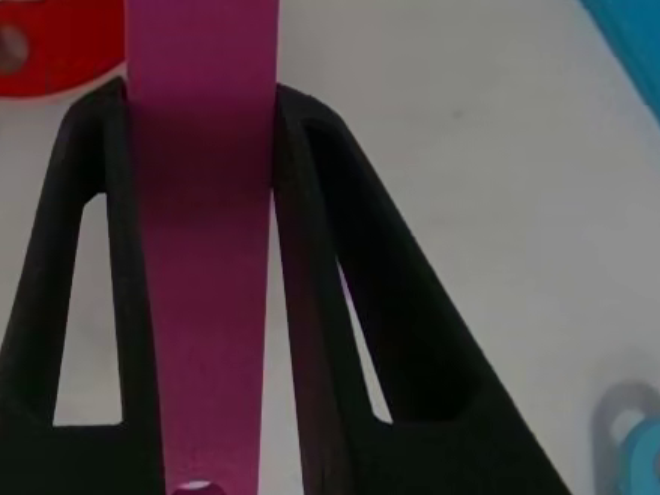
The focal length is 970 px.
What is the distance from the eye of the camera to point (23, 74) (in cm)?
17.4

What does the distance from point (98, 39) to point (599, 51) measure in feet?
0.37

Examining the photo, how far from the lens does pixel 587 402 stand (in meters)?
0.23

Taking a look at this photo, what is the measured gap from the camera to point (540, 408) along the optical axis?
23.0 cm

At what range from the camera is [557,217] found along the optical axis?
0.744 feet

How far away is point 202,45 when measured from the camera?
11.6cm

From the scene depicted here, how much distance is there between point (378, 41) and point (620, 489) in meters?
0.12

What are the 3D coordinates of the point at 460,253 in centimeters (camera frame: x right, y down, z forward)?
(2.7, 0.1, 21.8)

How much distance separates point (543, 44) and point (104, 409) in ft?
0.40

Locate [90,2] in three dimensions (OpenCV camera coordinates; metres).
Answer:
(-0.045, -0.047, 0.177)

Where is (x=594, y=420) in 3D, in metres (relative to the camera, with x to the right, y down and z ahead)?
(0.057, 0.038, 0.236)

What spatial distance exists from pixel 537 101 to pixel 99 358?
0.11 meters

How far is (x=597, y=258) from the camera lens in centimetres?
23.2

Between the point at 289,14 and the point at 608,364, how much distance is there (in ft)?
0.35

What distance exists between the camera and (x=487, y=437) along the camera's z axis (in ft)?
0.27

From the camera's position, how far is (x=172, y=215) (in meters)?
0.12

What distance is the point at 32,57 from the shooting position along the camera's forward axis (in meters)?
0.17
